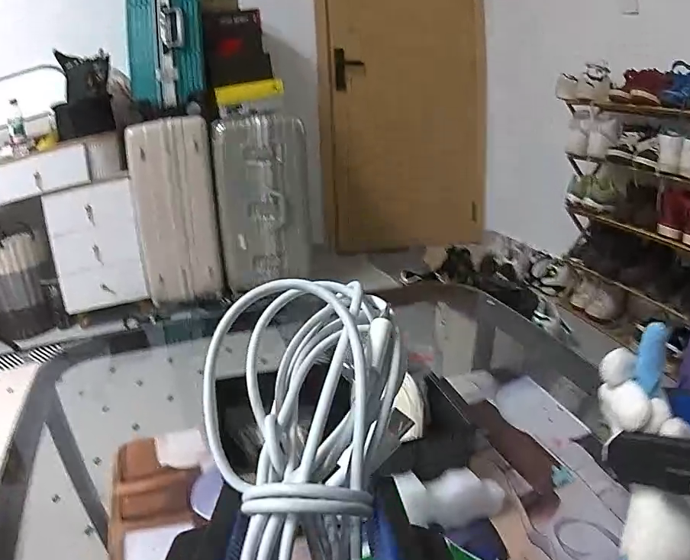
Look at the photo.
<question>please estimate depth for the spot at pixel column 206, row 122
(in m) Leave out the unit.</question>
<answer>1.62</answer>
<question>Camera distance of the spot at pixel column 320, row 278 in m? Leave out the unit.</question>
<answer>2.08</answer>
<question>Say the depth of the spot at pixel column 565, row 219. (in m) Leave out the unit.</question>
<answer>1.99</answer>
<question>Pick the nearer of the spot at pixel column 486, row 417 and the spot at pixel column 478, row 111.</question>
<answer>spot at pixel column 486, row 417</answer>
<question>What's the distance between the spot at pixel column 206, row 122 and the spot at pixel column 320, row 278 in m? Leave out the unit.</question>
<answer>0.84</answer>
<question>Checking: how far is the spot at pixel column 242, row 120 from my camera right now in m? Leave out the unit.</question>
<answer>1.62</answer>
